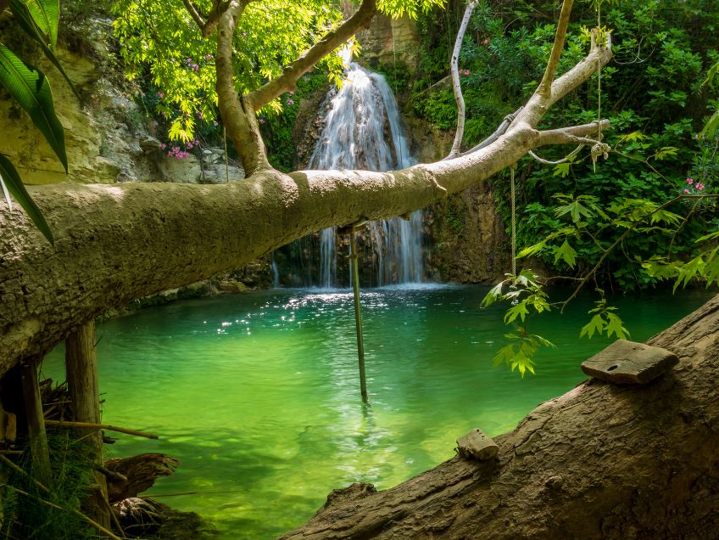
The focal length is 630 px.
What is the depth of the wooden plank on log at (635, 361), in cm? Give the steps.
Opposite edges: (580, 366), (678, 358)
Physical size ≈ 20.5 cm
Apparent size = √((678 − 580)² + (366 − 358)²) = 98 px
Depth = focal length × physical size ÷ apparent size = 630 × 20.5 ÷ 98 = 131.8 cm
